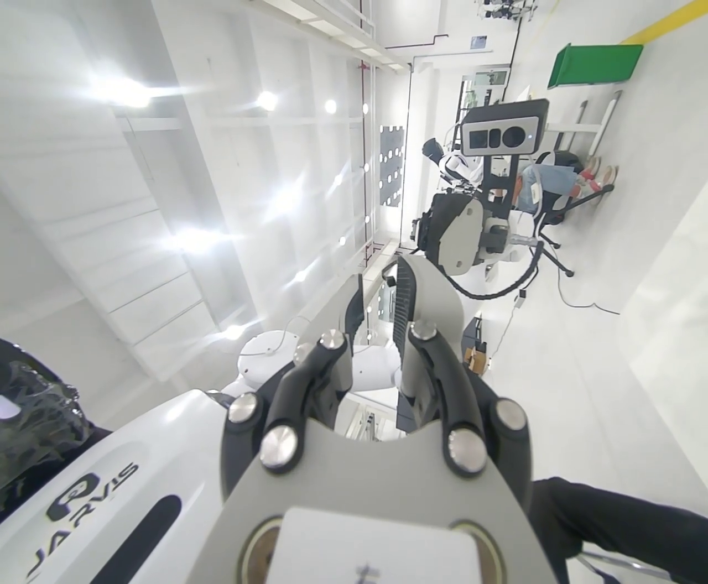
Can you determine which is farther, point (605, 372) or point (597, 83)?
point (597, 83)

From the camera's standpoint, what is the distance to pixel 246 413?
0.228 ft

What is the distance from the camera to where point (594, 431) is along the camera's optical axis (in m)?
1.433

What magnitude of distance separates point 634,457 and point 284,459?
1.818 m

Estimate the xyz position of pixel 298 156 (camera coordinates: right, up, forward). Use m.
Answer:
(-1.696, 2.569, 5.412)

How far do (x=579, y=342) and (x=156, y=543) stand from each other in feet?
7.432

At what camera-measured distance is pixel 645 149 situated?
4.774 ft

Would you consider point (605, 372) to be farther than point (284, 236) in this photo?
No

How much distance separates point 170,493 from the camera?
235 mm

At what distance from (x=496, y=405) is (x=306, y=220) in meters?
6.213

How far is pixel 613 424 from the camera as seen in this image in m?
1.307

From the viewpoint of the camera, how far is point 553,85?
6.162 ft

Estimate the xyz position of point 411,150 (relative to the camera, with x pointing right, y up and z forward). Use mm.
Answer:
(1138, 3839, 7654)

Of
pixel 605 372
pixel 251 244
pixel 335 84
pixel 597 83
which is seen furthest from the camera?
pixel 335 84

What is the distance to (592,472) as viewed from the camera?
1.375m

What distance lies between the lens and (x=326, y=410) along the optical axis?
79 millimetres

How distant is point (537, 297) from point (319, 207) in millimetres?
5178

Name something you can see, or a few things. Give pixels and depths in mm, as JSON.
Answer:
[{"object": "green bin", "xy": [594, 63], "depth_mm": 1726}]
